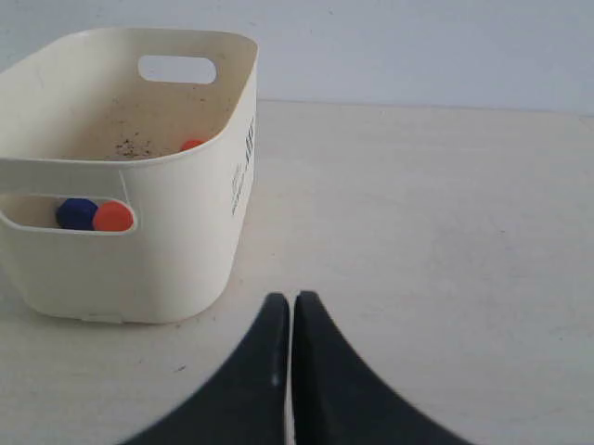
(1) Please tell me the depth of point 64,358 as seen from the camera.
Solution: Approximately 302 mm.
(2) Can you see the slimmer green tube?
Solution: no
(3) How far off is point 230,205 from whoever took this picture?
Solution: That's 327 mm.
